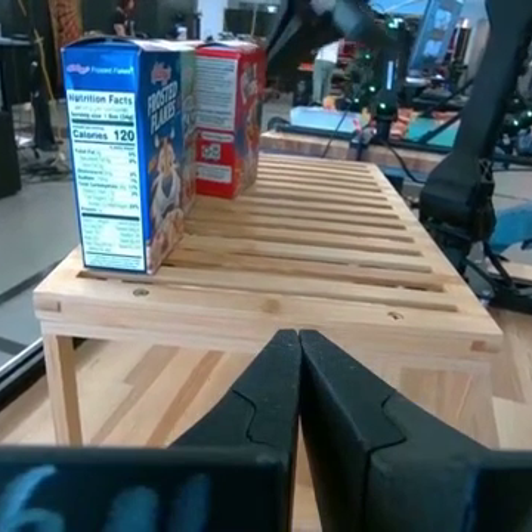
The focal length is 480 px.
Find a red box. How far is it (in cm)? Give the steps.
Location: (231, 61)
Edge pixels: (230, 42), (230, 197)
Span in pixels = 197 - 42 = 155 px
Physical span ≈ 12.2 cm
Distance = focal length * physical span / span in pixels = 480 * 12.2 / 155 = 37.8 cm
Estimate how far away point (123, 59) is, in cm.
21.8
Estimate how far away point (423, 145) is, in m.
1.65
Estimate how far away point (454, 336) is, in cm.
25.0
